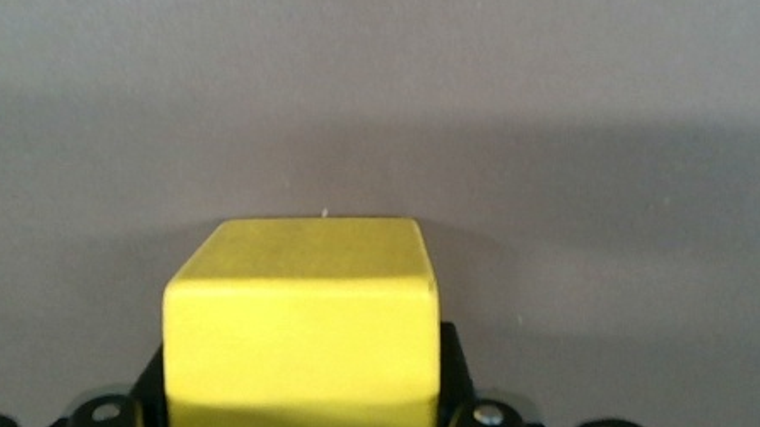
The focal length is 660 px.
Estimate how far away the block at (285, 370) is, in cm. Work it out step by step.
Real span ~ 4.9 cm
Endpoints: (165, 370), (437, 370)
Span in pixels = 437 - 165 = 272 px
Depth = focal length * real span / span in pixels = 660 * 4.9 / 272 = 11.9 cm
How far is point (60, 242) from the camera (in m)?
0.170
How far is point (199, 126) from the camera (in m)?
0.166
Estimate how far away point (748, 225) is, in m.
0.166
